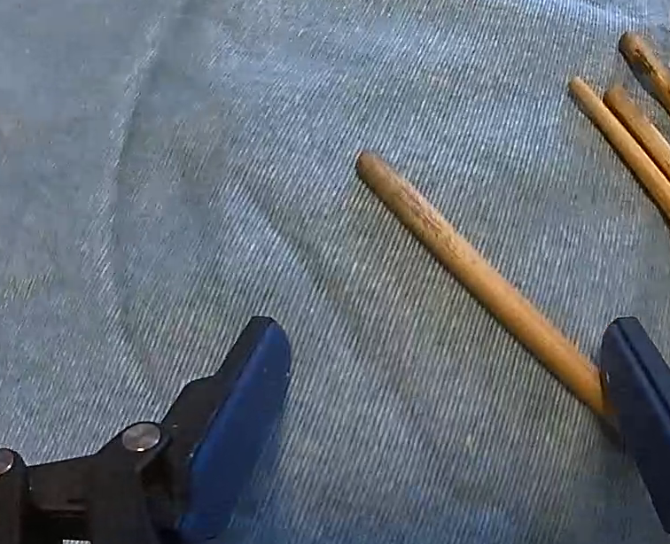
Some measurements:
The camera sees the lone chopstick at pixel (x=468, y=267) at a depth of 0.131 meters.
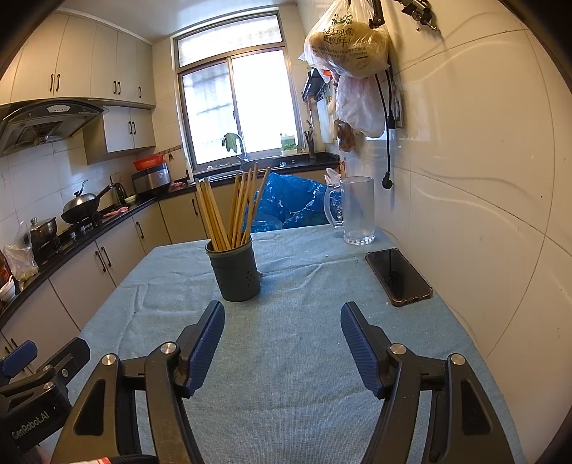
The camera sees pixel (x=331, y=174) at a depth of 1.219 meters.
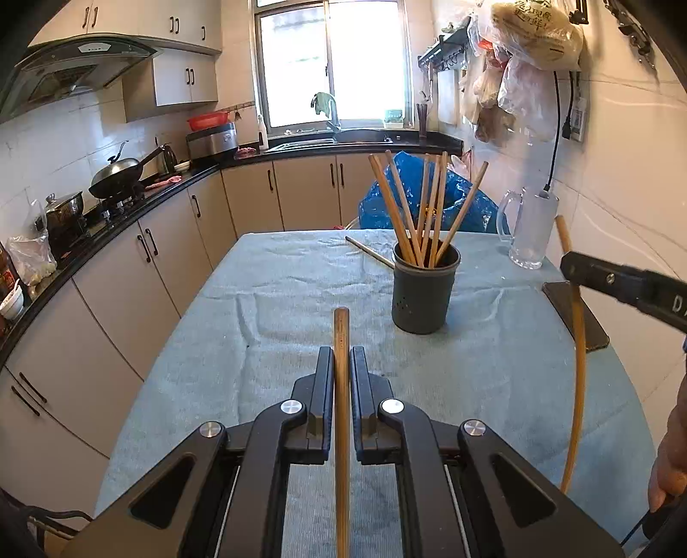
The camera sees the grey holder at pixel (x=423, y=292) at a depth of 0.290 meters.
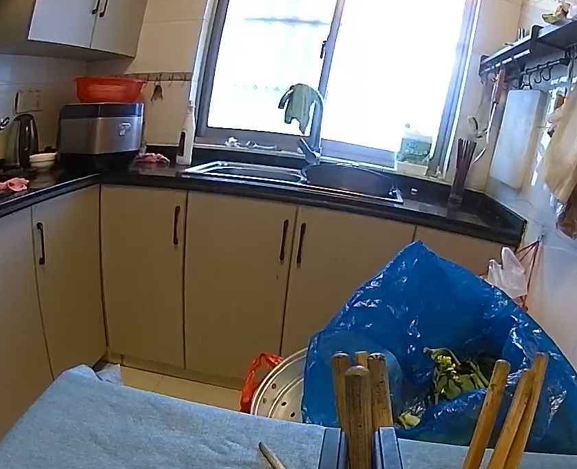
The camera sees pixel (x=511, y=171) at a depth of 1.316 meters.
